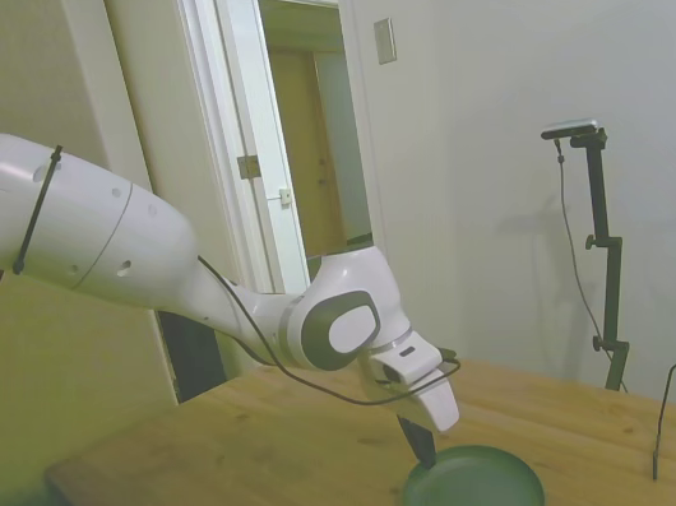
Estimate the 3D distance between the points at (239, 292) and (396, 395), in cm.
25.2
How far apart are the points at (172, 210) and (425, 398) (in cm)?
35.6
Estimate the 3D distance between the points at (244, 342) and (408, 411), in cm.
23.6
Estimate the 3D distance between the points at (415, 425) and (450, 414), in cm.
8.5
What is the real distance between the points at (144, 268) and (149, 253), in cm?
1.4
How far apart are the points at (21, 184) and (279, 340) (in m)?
0.298
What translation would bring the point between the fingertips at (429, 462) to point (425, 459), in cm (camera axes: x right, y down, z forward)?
-0.6, -1.0, -1.8
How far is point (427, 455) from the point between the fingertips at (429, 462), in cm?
2.3
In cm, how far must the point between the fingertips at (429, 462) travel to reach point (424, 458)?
2.5
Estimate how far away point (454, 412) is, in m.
0.641
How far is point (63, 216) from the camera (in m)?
0.393
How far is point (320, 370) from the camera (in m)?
0.585
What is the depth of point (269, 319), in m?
0.621
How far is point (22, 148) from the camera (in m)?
0.389
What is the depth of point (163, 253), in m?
0.446
